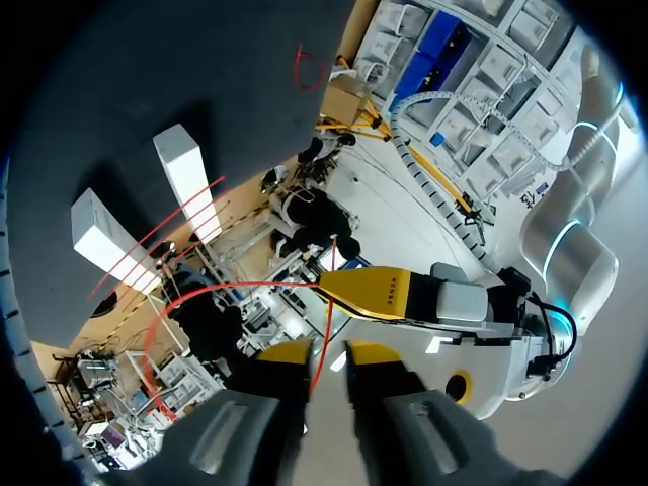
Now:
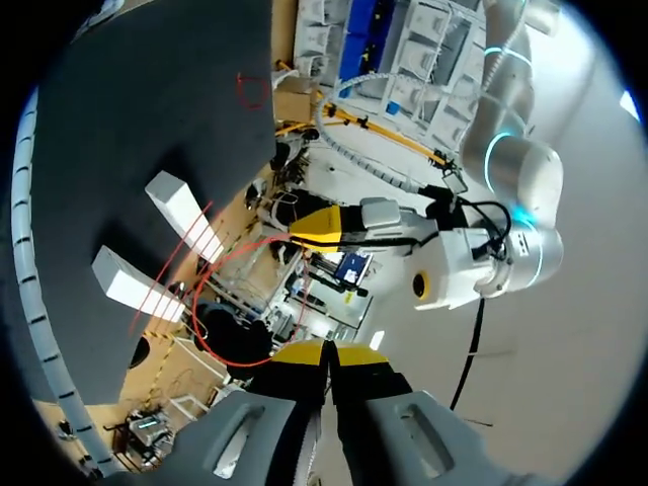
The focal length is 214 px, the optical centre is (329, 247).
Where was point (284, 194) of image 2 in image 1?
[301, 190]
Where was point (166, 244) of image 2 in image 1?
[160, 206]
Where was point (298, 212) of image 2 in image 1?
[310, 211]
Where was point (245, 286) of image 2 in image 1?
[234, 267]
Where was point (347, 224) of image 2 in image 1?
[414, 305]
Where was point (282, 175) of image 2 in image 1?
[306, 170]
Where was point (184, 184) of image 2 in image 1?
[196, 148]
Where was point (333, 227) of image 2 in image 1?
[395, 305]
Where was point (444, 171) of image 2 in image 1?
[467, 219]
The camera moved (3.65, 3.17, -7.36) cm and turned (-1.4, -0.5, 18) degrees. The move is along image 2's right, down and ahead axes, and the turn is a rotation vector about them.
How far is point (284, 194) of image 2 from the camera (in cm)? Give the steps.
In image 1: (301, 190)
Lens distortion: small
Corrected for the turn = (301, 190) rotated by (1.4, 0.5, -18) degrees = (286, 196)
Shift in x = 286 - 284 = 2 px, too small to triangulate
Depth ~ 197.0 cm
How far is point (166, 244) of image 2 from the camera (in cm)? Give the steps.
In image 1: (160, 206)
Lens distortion: too large to triangulate
Depth ~ 46.4 cm
